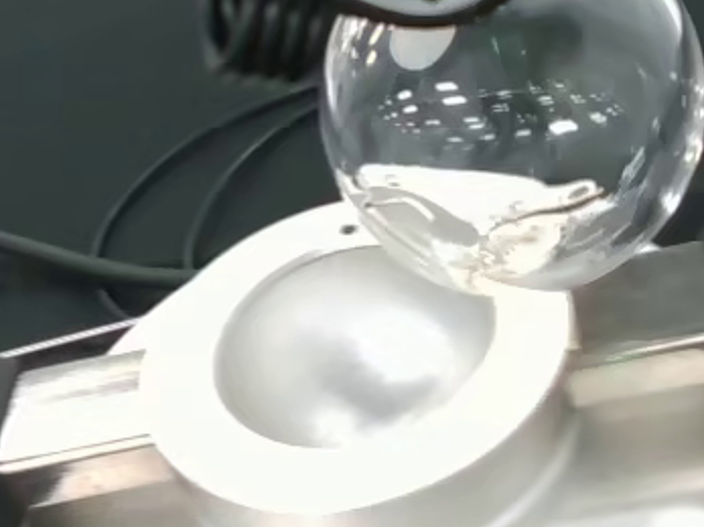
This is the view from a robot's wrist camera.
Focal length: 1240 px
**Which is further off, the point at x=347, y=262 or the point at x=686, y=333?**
The point at x=347, y=262.

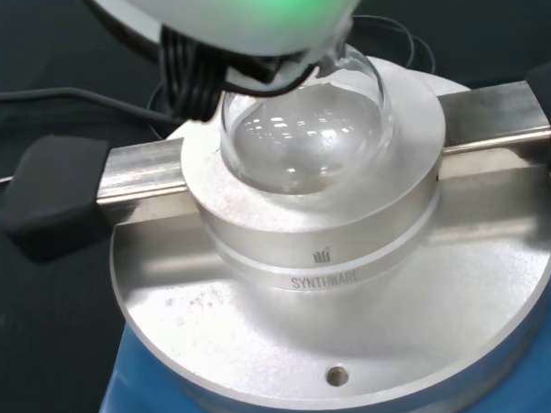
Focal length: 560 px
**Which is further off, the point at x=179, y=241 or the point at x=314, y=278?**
The point at x=179, y=241.

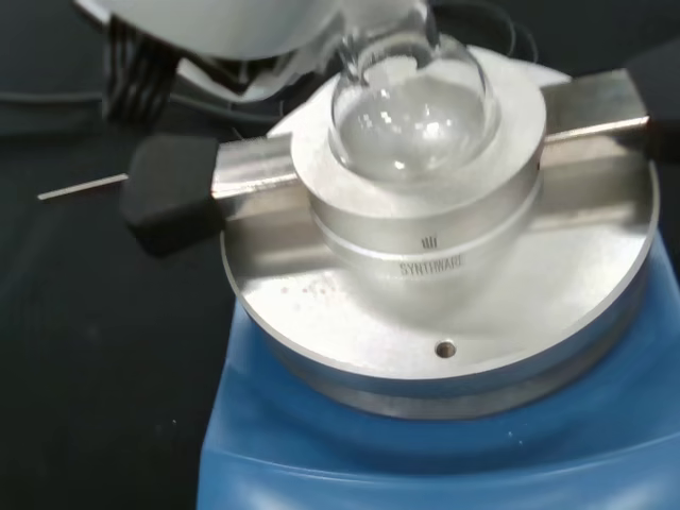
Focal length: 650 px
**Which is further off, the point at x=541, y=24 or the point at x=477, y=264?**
The point at x=541, y=24.

